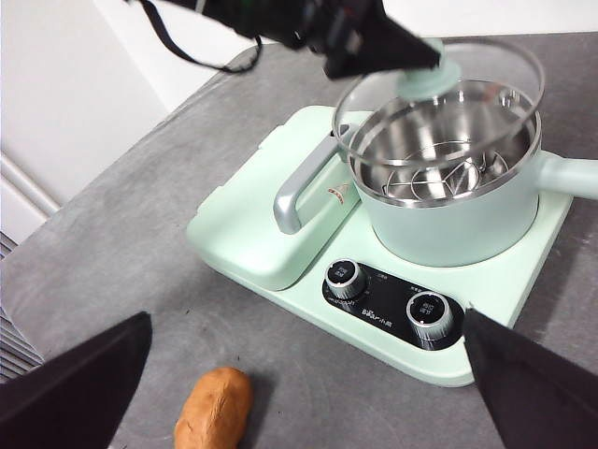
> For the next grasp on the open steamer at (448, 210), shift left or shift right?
For alignment with the open steamer at (448, 210), the direction of travel is right.
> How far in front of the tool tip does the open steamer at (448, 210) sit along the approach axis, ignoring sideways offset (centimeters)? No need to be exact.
Looking down the gripper's axis, the fingertips are behind the open steamer at (448, 210) by 19 cm.
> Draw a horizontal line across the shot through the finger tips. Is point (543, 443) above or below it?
In the shot, point (543, 443) is below the finger tips.
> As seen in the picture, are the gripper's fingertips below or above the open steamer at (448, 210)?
In the picture, the gripper's fingertips are below the open steamer at (448, 210).
